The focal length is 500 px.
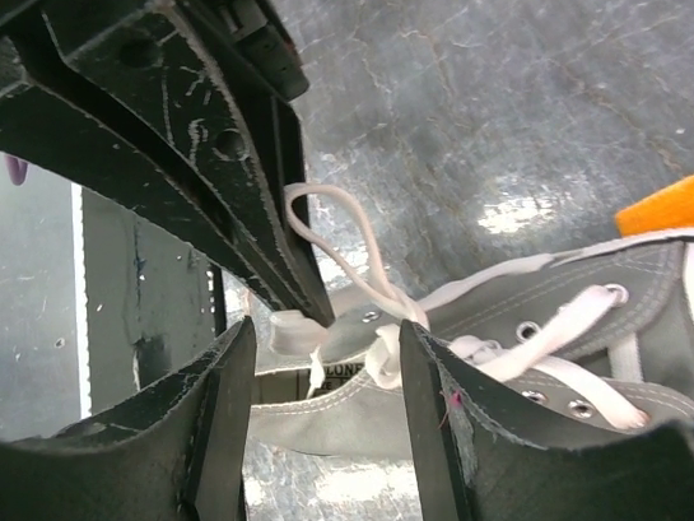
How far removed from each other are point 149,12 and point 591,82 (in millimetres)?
217

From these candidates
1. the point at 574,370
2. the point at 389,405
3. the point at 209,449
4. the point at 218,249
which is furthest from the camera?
the point at 389,405

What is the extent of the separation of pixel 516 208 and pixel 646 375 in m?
0.097

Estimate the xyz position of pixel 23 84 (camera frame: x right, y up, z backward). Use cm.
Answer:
(-6.0, 3.3, -9.0)

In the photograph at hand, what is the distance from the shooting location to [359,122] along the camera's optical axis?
0.947ft

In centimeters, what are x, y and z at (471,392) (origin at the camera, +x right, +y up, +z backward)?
(2.3, -2.5, -9.2)

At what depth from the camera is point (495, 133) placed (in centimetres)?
25.4

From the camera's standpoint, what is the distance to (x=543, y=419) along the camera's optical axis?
80 millimetres

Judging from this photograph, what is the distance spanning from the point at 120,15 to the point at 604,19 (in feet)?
0.769

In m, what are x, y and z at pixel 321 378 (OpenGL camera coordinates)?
(-0.011, -0.051, -0.212)

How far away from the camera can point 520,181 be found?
245 millimetres

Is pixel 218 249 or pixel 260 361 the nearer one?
pixel 218 249

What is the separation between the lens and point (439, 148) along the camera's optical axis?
0.871 ft

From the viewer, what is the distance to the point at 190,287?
32.2 centimetres

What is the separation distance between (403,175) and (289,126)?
108 millimetres

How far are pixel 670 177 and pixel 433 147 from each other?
0.109 metres

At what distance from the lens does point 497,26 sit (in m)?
0.262

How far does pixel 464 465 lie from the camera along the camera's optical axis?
0.077m

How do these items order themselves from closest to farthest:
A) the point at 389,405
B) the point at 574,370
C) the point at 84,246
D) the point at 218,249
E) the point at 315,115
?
1. the point at 218,249
2. the point at 574,370
3. the point at 389,405
4. the point at 315,115
5. the point at 84,246

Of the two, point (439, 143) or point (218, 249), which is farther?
point (439, 143)

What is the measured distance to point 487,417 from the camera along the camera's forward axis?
0.080m

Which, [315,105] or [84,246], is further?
[84,246]

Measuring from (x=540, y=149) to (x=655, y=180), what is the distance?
2.00 inches
